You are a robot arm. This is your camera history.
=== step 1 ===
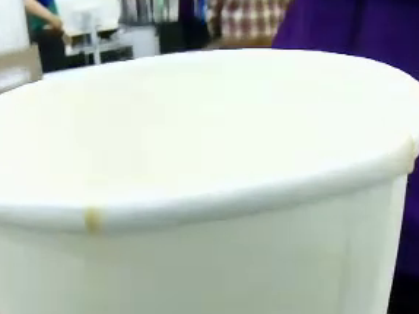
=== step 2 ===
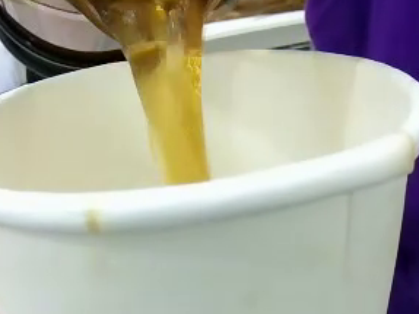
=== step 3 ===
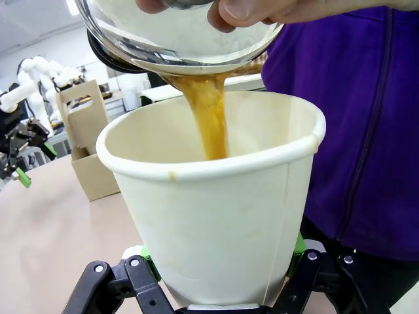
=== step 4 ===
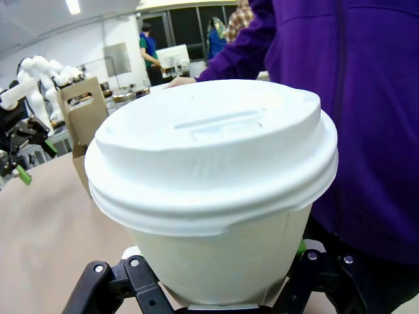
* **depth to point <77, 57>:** 16.8 ft
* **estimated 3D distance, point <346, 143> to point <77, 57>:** 21.8 ft
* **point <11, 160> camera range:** 1.1 ft
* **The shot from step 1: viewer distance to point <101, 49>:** 17.6 ft
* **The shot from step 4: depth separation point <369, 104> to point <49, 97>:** 6.8 ft
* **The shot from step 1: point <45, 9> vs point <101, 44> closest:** point <45, 9>
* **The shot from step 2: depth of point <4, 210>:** 0.2 ft
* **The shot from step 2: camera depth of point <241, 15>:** 6.2 ft
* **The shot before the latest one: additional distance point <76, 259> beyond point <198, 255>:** 0.7 ft
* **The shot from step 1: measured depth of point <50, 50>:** 16.0 ft
